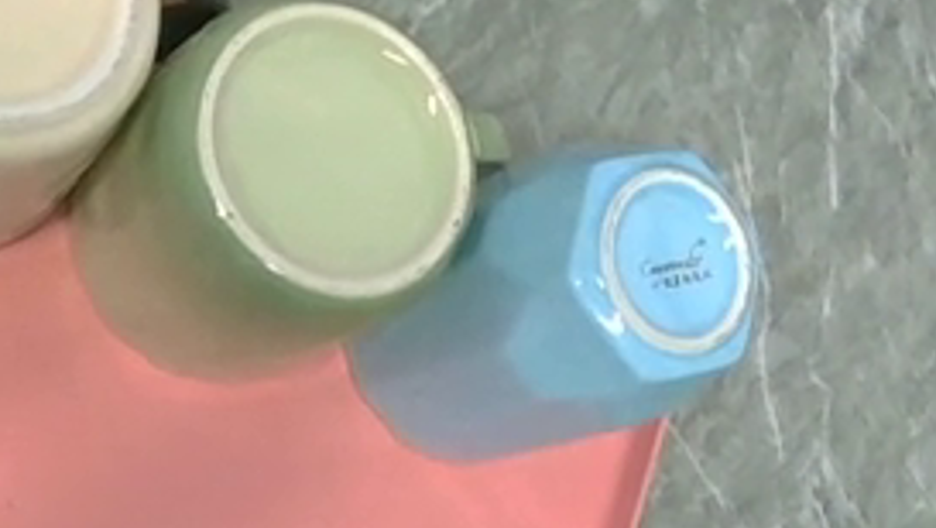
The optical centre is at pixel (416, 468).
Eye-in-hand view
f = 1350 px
Query: position of the green mug wrt camera, x right, y down, z forward, units centimetres?
Result: (-3.2, -6.4, 31.1)
